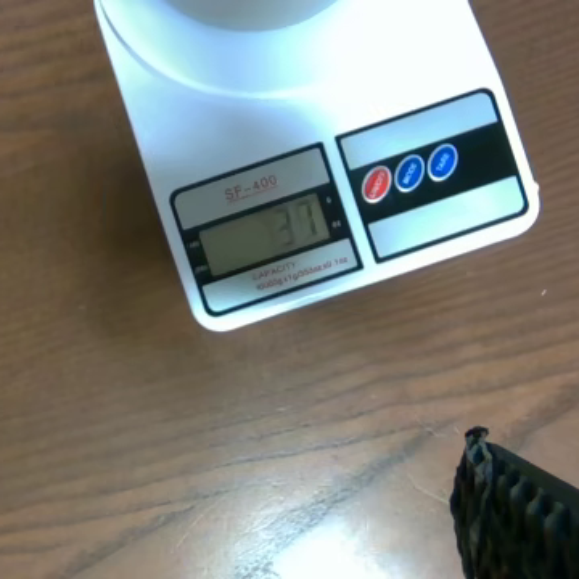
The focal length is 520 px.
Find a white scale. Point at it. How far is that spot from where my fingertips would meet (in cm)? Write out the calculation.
Where the fingertips would meet: at (208, 475), depth ≈ 9.5 cm
White scale: at (332, 147), depth ≈ 21.7 cm
Ahead = object depth − fingertip depth = 21.7 − 9.5 = 12.2 cm
Right of the fingertips ≈ 5.0 cm
Down from the fingertips ≈ -9.3 cm
Straight-line distance = √(ahead² + right² + down²) = √(12.2² + 5.0² + (-9.3)²) = 16.1 cm
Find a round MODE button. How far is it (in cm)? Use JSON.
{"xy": [443, 163], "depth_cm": 21.5}
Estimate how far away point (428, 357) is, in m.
0.226
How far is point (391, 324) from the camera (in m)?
0.229
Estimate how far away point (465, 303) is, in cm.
22.7
